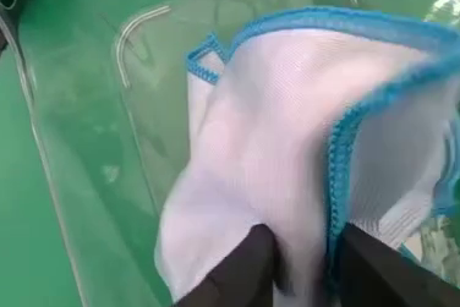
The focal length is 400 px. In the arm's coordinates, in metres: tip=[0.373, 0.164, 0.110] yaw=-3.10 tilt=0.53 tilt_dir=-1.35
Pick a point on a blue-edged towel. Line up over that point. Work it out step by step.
Blue-edged towel: pixel (300, 147)
Spot straight below the gripper: (302, 252)
Offset right in the image: about 0.000 m
Offset up in the image: about 0.027 m
Image right, in the arm's axes = (cos(yaw), sin(yaw)) = (cos(-3.10), sin(-3.10)) = (-0.999, -0.042)
Image up, in the arm's axes = (-sin(yaw), cos(yaw)) = (0.042, -0.999)
Move = offset right * image right + offset up * image up = 0.000 * (-0.999, -0.042) + 0.027 * (0.042, -0.999) = (0.001, -0.027) m
Target = tip + move = (0.373, 0.164) + (0.001, -0.027) = (0.374, 0.137) m
Length of the move = sqrt(0.001^2 + (-0.027)^2) = 0.027 m
Already lined up (within 0.02 m)? 0.027 >= 0.02, so no
